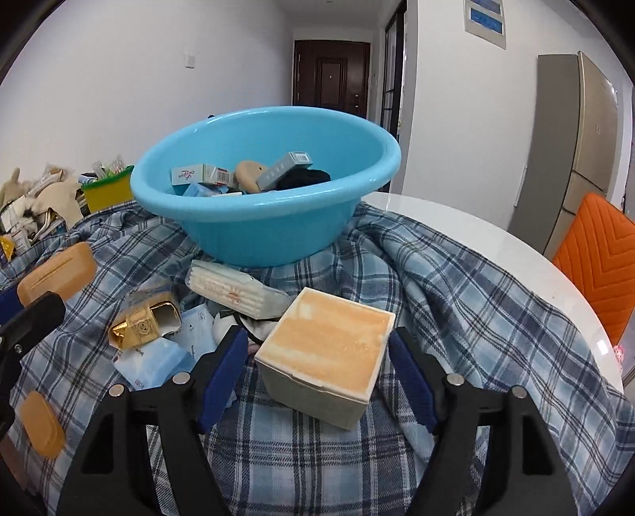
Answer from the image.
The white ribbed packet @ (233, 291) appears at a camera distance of 16.5 centimeters.
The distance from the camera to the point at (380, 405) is 14.1 centimeters.
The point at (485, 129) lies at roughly 110.0 centimeters from the camera.
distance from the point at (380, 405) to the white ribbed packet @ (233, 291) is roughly 12.8 centimeters
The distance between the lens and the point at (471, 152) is 121.8 centimeters.
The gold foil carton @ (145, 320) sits 12.6 centimeters from the camera.
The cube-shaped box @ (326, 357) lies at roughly 11.1 centimeters from the camera.
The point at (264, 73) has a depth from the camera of 196.7 centimeters.
